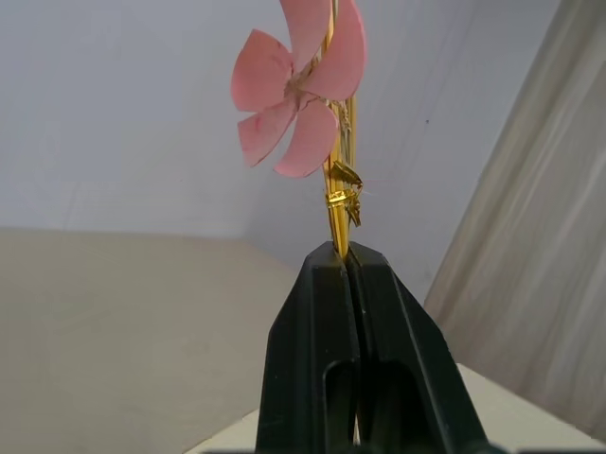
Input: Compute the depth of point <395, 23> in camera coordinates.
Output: Estimated at 874 millimetres.
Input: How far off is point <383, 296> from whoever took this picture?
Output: Close to 70 millimetres.
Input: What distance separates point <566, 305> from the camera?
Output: Its depth is about 1142 millimetres.
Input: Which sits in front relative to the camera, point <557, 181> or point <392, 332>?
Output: Closer: point <392, 332>
